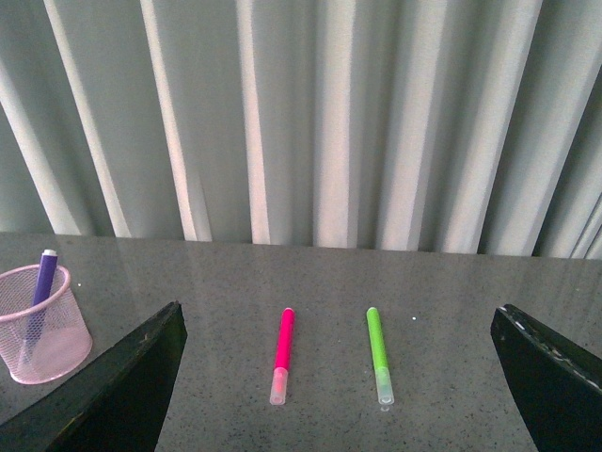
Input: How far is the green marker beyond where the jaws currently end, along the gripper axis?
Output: 23.5 cm.
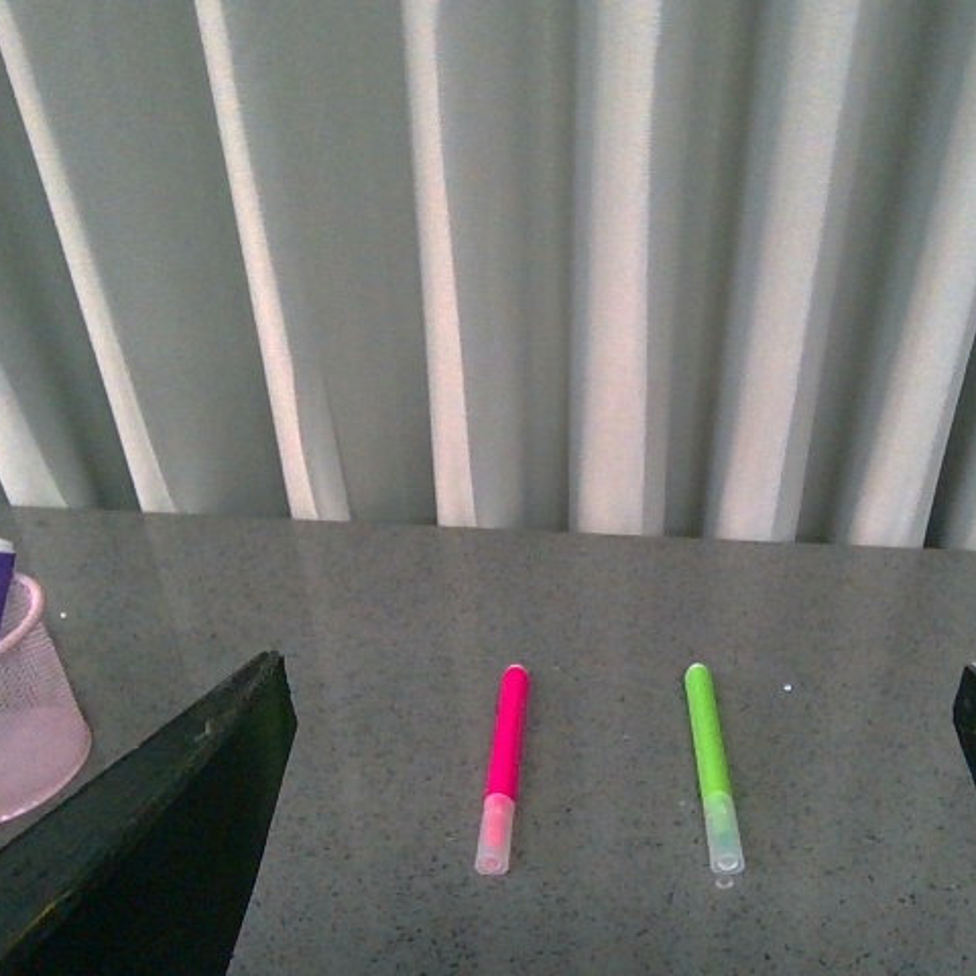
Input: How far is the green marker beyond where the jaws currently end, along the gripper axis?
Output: 23.7 cm.
